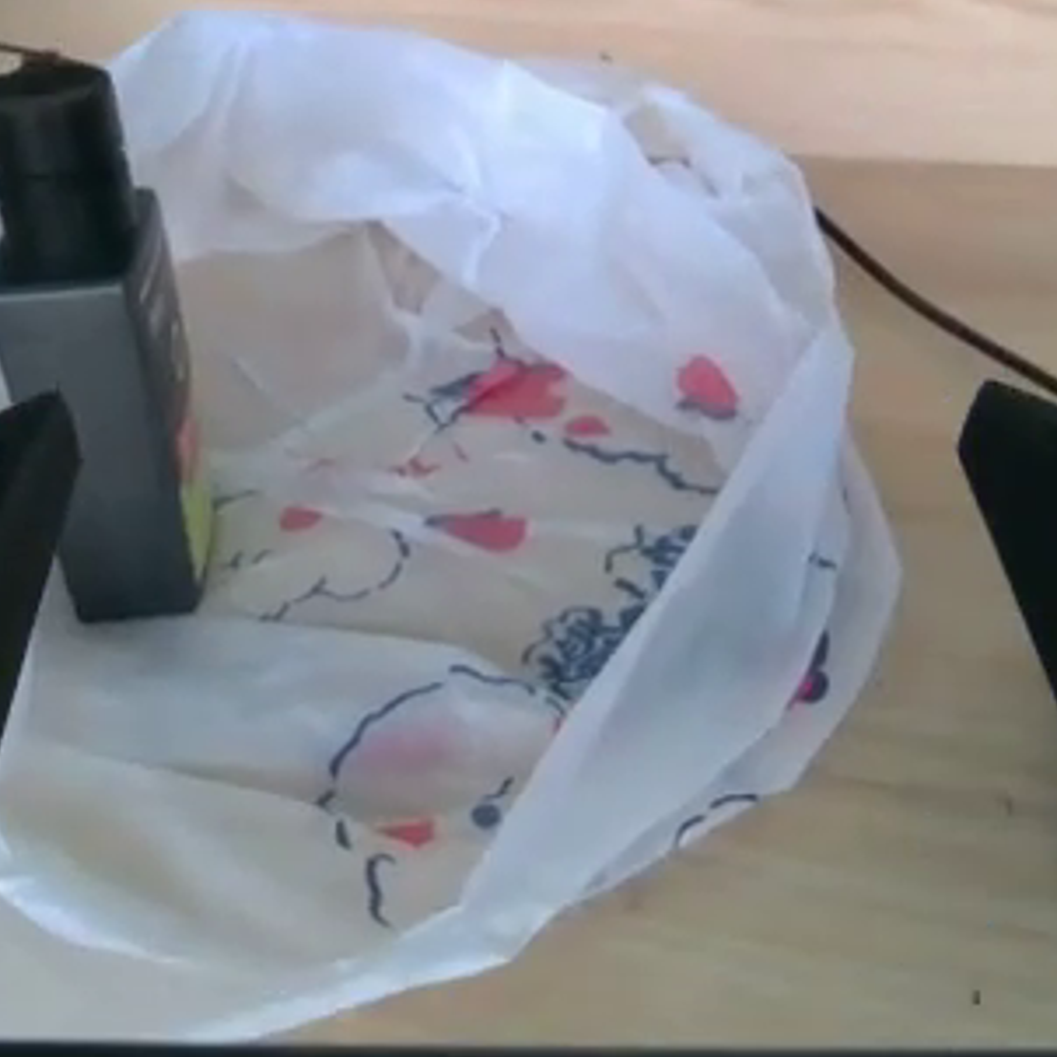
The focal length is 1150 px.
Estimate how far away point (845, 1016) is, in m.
0.222
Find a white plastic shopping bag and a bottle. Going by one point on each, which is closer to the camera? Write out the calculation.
White plastic shopping bag: at (523, 652), depth: about 30.1 cm
Bottle: at (78, 285), depth: about 26.1 cm
Comparison: 26.1 < 30.1
Closer to the camera: bottle
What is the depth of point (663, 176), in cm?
39.2
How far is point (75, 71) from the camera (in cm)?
26.3
